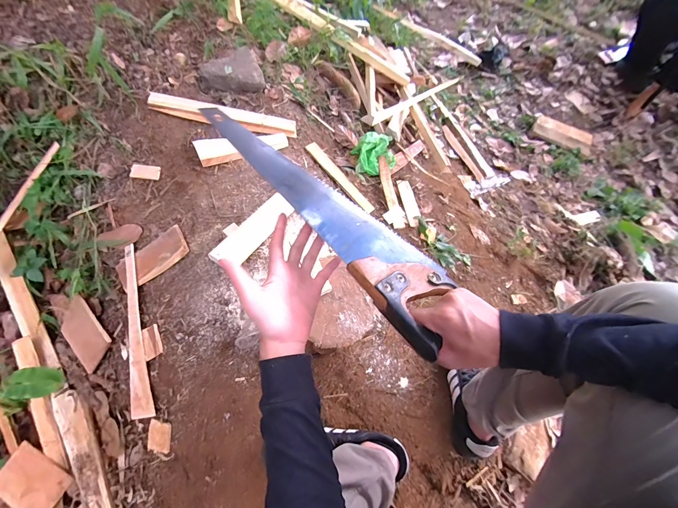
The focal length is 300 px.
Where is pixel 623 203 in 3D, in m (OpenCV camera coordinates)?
(1.383, -0.246, 1.450)

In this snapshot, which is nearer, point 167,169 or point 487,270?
point 167,169

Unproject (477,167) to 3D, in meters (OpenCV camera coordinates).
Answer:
(0.634, -0.394, 1.366)

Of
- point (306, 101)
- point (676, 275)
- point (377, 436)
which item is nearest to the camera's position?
point (377, 436)

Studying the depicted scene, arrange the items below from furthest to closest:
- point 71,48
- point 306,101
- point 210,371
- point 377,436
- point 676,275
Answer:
point 676,275 > point 306,101 > point 71,48 > point 210,371 > point 377,436

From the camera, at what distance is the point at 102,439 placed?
0.677 metres

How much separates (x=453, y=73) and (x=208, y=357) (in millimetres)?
2107

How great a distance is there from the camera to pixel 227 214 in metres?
0.767

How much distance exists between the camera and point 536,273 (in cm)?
107.1

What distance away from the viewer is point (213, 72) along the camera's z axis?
84.3 centimetres

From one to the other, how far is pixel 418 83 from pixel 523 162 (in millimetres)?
676

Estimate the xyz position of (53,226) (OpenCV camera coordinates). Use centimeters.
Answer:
(-73.2, -7.0, 76.5)

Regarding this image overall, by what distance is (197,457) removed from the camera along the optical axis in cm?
59.8

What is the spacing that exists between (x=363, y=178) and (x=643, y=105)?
2197mm

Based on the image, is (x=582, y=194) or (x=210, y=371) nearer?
(x=210, y=371)

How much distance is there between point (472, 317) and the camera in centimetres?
32.0

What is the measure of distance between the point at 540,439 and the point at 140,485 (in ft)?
2.968

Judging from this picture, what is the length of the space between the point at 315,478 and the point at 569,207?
5.260ft

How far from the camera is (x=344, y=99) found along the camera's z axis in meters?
1.136

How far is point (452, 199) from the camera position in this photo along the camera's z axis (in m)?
1.120

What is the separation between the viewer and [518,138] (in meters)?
1.616

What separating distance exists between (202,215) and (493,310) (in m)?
0.697

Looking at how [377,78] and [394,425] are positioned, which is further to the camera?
[377,78]
